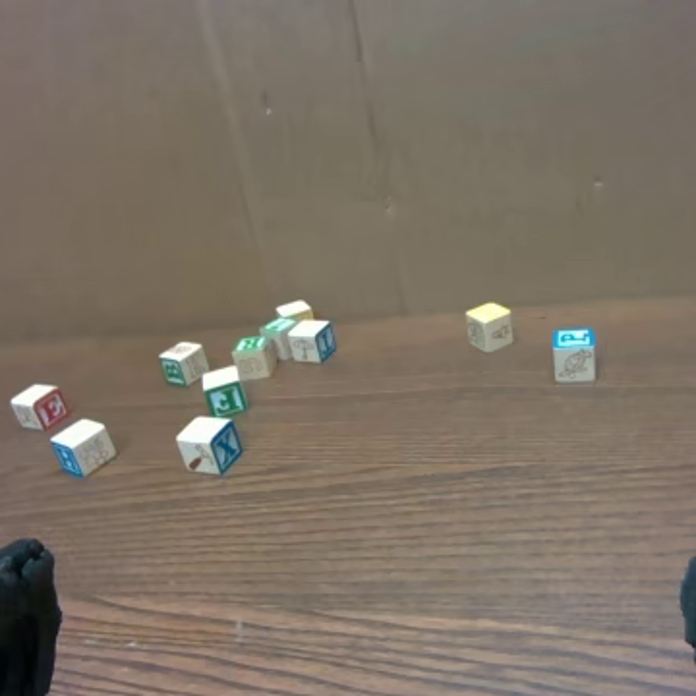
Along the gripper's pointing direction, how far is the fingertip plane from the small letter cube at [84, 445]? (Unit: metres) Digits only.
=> 0.327
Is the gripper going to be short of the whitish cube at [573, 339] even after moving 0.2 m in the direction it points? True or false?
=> True.
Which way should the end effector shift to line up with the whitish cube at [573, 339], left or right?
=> right
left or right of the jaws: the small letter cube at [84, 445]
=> left
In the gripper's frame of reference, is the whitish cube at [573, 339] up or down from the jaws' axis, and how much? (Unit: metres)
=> down by 0.122
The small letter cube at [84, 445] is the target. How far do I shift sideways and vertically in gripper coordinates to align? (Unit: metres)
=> left by 0.231; down by 0.196
